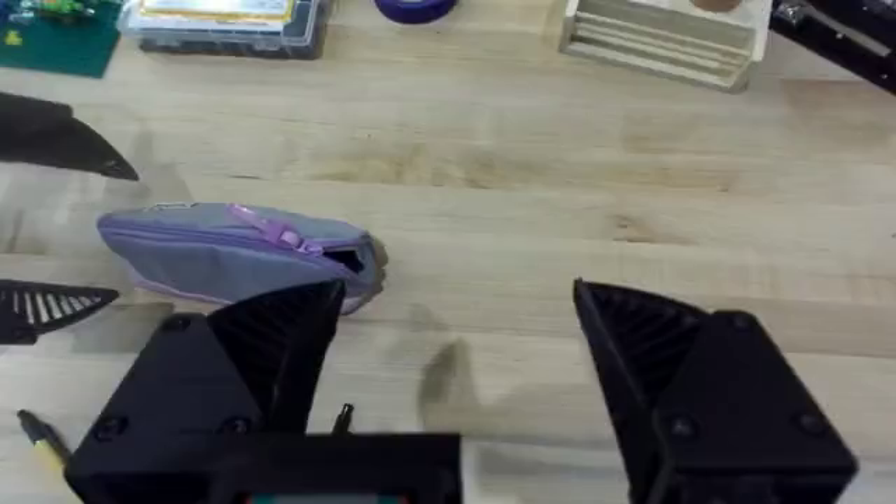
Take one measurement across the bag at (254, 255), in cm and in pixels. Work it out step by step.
Physical size ~ 20.6 cm
Opposite edges: (106, 244), (377, 265)
Size in pixels = sqrt((377 - 106)**2 + (265 - 244)**2) = 272 px
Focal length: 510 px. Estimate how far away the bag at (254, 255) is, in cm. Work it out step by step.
Distance = focal length * physical size / size in pixels = 510 * 20.6 / 272 = 38.6 cm
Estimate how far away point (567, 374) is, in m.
0.436
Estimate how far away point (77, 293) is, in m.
0.389
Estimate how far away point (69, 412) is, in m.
0.440
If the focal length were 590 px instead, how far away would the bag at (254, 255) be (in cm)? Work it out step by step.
Distance = focal length * physical size / size in pixels = 590 * 20.6 / 272 = 44.7 cm
